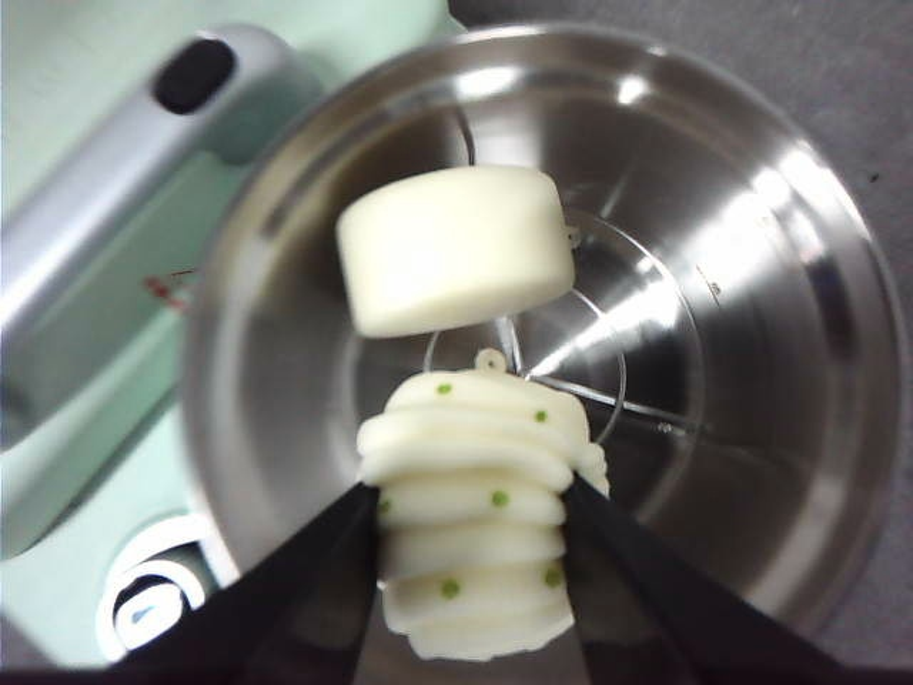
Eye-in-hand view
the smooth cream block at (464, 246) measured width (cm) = 4
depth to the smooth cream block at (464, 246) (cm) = 16
